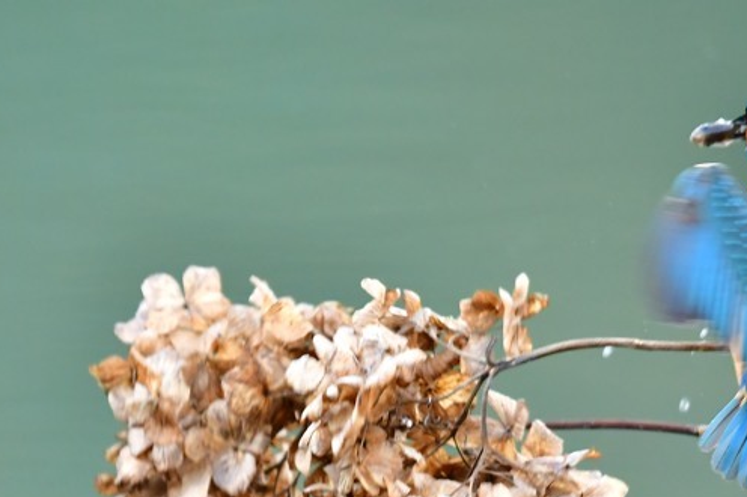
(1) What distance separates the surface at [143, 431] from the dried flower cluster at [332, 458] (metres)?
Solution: About 0.053 m.
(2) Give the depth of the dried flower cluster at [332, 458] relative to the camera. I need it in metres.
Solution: About 0.692 m.
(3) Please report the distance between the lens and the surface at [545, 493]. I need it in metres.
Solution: About 0.714 m.
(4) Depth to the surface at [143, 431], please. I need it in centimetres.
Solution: About 68.8 cm.
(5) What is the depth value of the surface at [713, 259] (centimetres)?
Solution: About 77.7 cm.
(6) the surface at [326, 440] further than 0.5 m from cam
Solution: Yes.
